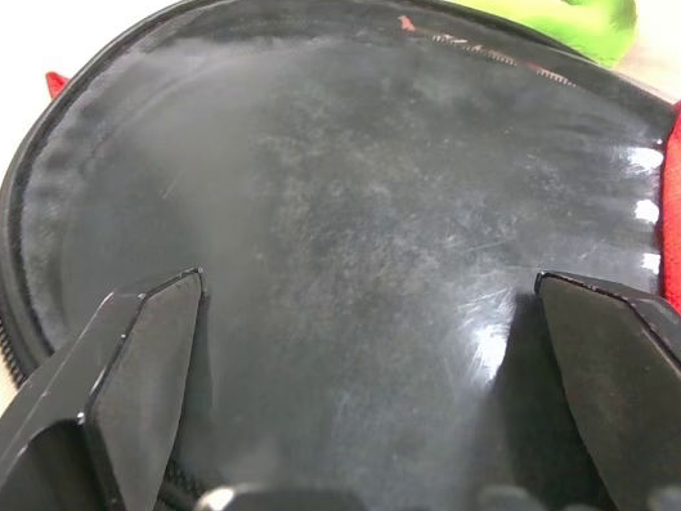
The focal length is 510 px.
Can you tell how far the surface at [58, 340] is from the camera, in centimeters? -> 10.2 cm
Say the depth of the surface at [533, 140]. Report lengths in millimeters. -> 160 mm
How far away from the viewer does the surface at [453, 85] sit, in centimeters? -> 18.2 cm
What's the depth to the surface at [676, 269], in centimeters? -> 10.6 cm
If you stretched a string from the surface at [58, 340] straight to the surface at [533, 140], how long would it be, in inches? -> 5.6 in
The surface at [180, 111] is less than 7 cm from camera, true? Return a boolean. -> False
